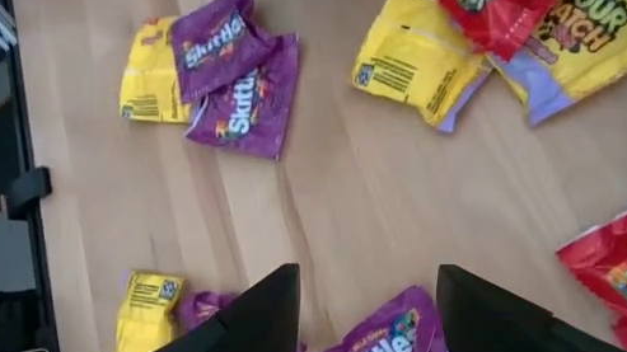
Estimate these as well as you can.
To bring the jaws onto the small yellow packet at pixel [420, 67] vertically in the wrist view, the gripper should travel 4.7 centimetres up.
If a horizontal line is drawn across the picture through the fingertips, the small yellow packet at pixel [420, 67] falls above it.
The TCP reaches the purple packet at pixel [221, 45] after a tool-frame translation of 8.5 centimetres left, 6.0 centimetres up and 20.2 centimetres forward.
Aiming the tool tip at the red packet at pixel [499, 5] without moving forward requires 6.8 centimetres right and 7.6 centimetres up.
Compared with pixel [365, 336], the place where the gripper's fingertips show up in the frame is higher.
